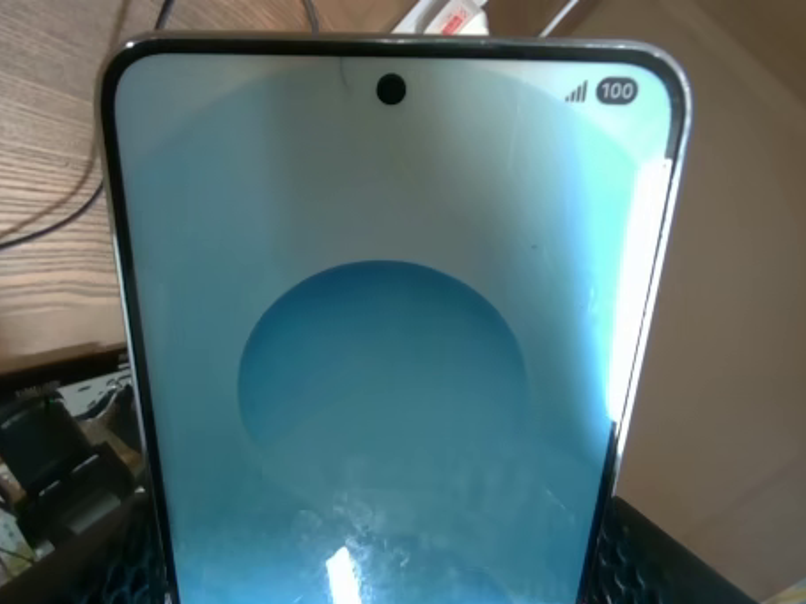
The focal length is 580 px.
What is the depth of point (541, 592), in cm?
9.4
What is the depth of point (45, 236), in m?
0.370
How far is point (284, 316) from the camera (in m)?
0.079
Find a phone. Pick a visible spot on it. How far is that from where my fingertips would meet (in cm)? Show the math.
Where the fingertips would meet: at (370, 523), depth ~ 9.5 cm
Phone: at (394, 197), depth ~ 7.3 cm
Ahead = object depth - fingertip depth = 7.3 - 9.5 = -2.2 cm
Right of the fingertips ~ 0.3 cm
Down from the fingertips ~ -4.9 cm
Distance = sqrt(ahead**2 + right**2 + down**2) = sqrt((-2.2)**2 + 0.3**2 + (-4.9)**2) = 5.4 cm
